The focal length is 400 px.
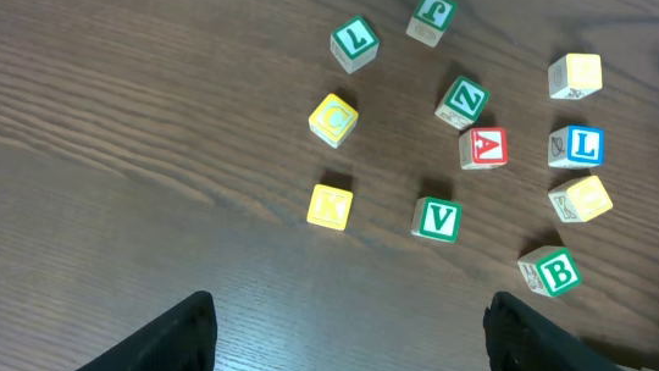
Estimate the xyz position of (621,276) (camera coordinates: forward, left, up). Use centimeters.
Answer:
(33.1, -25.4, -7.9)

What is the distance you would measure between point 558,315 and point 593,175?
122 mm

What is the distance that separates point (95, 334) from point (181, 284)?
0.251 feet

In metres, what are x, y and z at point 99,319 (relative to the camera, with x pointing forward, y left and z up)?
(0.328, 0.184, -0.107)

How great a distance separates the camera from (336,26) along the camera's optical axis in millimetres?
355

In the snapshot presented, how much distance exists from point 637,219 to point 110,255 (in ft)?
1.488

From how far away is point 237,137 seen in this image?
1.128 ft

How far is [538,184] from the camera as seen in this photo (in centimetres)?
34.0

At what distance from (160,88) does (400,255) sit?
25.2 cm

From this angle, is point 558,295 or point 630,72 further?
point 630,72

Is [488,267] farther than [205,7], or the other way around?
[205,7]

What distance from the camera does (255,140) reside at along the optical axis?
13.53 inches

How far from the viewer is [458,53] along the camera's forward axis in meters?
0.353

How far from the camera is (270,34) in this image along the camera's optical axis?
13.94 inches

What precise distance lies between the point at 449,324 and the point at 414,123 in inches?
6.79

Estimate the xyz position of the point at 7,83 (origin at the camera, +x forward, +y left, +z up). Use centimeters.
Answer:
(34.9, 27.6, 8.8)

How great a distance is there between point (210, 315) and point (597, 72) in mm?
362

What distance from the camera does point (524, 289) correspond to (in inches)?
13.01

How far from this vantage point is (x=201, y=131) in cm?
34.5

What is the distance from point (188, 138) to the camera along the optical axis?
1.128 feet
